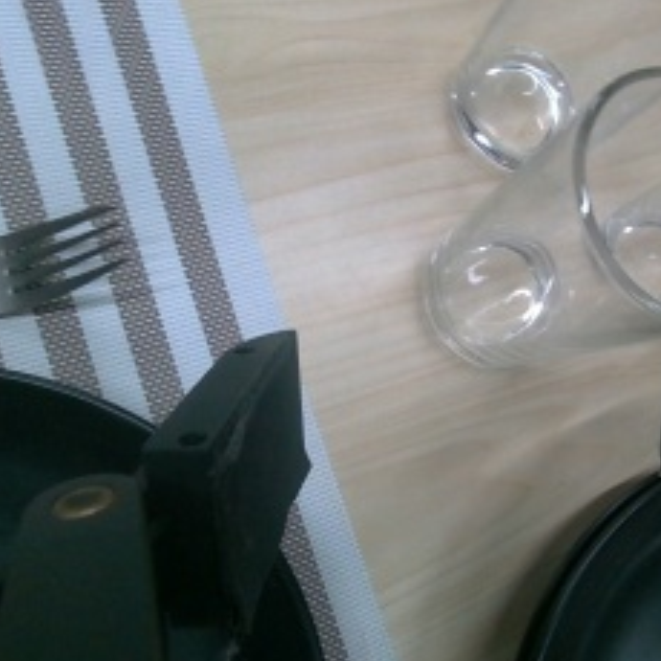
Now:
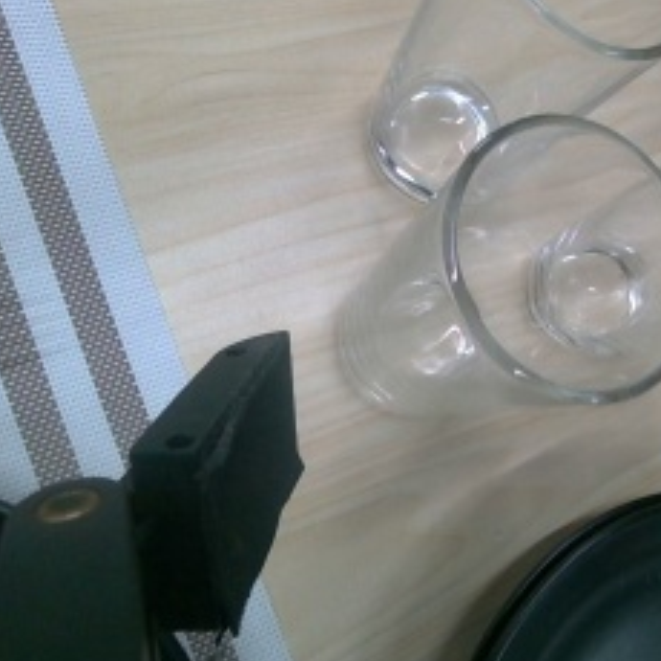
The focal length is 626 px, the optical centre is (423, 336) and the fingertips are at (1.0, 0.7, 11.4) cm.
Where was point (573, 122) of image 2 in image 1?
out of view
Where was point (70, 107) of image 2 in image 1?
[183, 64]
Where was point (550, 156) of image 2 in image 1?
[642, 119]
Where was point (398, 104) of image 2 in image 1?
[478, 77]
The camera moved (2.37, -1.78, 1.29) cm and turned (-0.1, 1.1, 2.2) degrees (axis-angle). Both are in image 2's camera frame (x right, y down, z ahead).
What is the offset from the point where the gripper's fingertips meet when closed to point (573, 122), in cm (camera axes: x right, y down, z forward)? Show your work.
Same point in image 1: out of view, so can't triangulate
Estimated depth: about 13.5 cm
Right of the camera = (x - centre x) * depth / focal length = (573 - 423) * 13.5 / 626 = 3.2 cm
Down from the camera = (y - centre y) * depth / focal length = (122 - 336) * 13.5 / 626 = -4.6 cm
From the fingertips = (right, down, depth) - fingertips = (3.2, -4.6, 13.5) - (1.0, 0.7, 11.4) = (2.2, -5.3, 2.1) cm
Between the fingers? no
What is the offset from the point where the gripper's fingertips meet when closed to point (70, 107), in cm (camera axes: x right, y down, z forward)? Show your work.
Same point in image 1: (183, 64)
Lens distortion: small
With the camera's turn undone = (183, 64) rotated by (0.1, -1.1, -2.2) degrees = (159, 70)
Parallax in x = 159 - 70 = 89 px
Pixels from centre = 159 - 423 = -264 px
Depth = (focal length * move right - pixels from centre * move ahead) / parallax = (626 * 2.37 - (-264) * 1.29) / 89 = (1483.62 - (-340.56)) / 89 = 1824.18 / 89 = 20.5 cm
Right of the camera = (x - centre x) * depth / focal length = (70 - 423) * 20.5 / 626 = -11.6 cm
Down from the camera = (y - centre y) * depth / focal length = (107 - 336) * 20.5 / 626 = -7.5 cm
From the fingertips = (right, down, depth) - fingertips = (-11.6, -7.5, 20.5) - (1.0, 0.7, 11.4) = (-12.6, -8.2, 9.1) cm
Between the fingers? no
